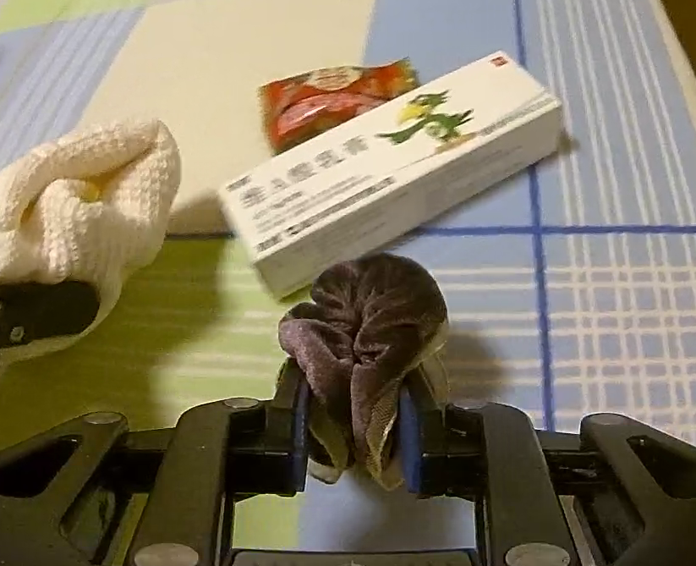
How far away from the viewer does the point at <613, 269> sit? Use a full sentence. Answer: From the look of it, the point at <613, 269> is 0.212 metres from the camera.
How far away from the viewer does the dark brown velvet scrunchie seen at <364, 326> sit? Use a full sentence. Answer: From the look of it, the dark brown velvet scrunchie seen at <364, 326> is 0.139 metres from the camera.
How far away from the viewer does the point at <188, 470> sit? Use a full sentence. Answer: From the look of it, the point at <188, 470> is 0.078 metres from the camera.
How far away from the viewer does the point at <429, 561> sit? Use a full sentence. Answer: From the look of it, the point at <429, 561> is 0.061 metres from the camera.
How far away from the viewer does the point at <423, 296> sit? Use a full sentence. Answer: From the look of it, the point at <423, 296> is 0.143 metres from the camera.
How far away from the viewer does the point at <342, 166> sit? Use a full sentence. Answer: From the look of it, the point at <342, 166> is 0.220 metres from the camera.
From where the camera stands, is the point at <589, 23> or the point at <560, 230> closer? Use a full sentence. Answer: Of the point at <560, 230> and the point at <589, 23>, the one nearer the lens is the point at <560, 230>.
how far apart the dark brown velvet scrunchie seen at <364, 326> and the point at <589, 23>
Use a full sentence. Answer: The dark brown velvet scrunchie seen at <364, 326> and the point at <589, 23> sit about 0.227 metres from each other.
